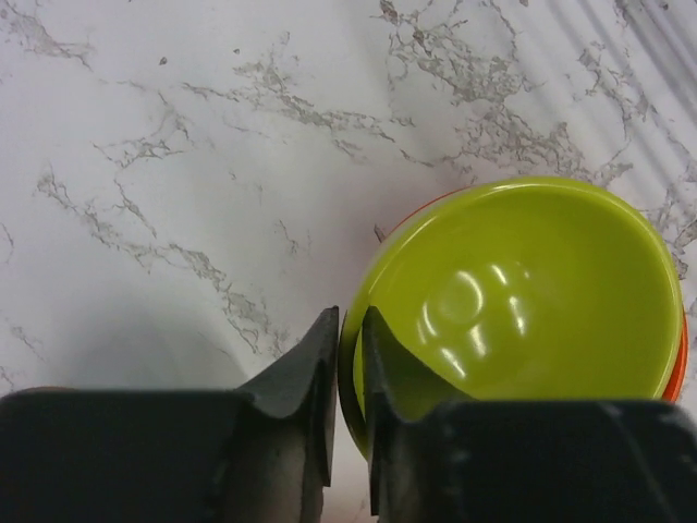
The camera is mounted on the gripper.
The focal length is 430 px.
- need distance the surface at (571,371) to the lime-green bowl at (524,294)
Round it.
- roughly 0.03 m
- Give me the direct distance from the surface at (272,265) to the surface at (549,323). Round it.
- It comes to 0.13 m.
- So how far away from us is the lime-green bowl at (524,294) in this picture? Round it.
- Approximately 0.16 m.
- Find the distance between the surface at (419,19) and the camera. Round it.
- 0.20 m from the camera.
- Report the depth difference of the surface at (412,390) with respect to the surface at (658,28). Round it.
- Looks like -0.11 m.
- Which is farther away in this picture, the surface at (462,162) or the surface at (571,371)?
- The surface at (462,162) lies farther out.
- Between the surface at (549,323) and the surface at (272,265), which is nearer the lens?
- The surface at (549,323), it seems.
